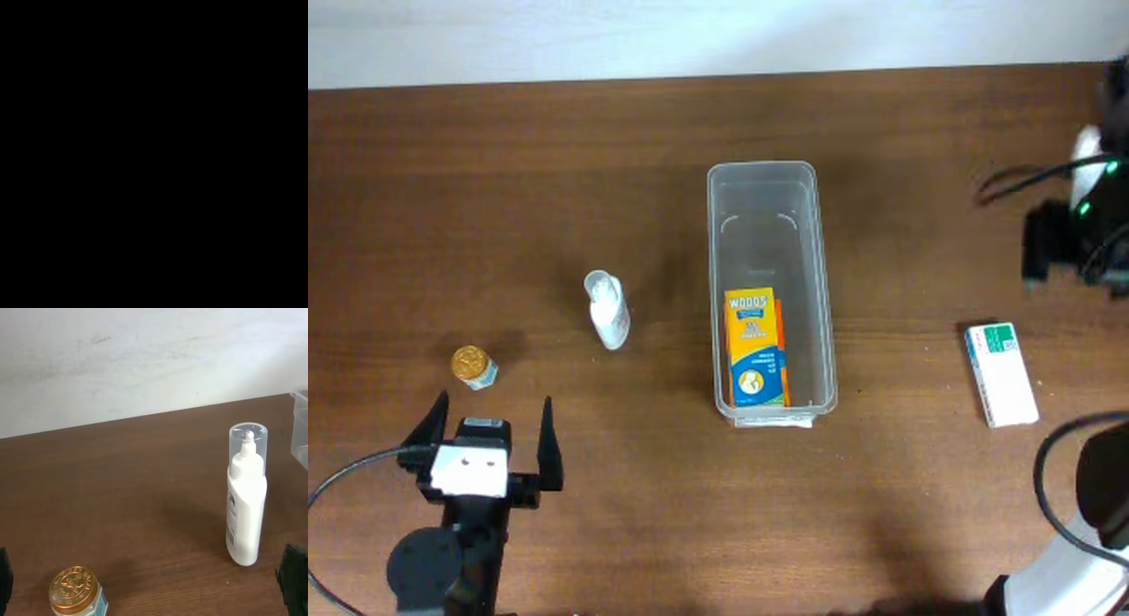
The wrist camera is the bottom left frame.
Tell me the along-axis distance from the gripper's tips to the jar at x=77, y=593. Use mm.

Approximately 80 mm.

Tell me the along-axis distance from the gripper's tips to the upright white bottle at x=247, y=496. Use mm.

Approximately 119 mm.

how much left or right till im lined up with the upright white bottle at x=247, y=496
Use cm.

Right by 8.1 cm.

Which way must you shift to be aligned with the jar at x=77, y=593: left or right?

Left.

